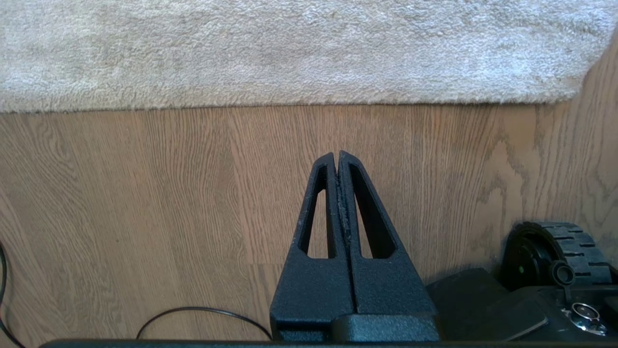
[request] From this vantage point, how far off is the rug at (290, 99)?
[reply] It's 427 mm away.
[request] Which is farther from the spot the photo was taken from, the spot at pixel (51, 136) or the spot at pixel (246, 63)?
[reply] I'd go with the spot at pixel (51, 136).
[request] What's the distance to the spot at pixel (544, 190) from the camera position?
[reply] Roughly 480 mm from the viewpoint.
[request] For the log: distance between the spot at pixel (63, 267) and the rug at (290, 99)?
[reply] I'd say 532 mm.
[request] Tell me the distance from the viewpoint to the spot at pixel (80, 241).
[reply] That's 553 mm.
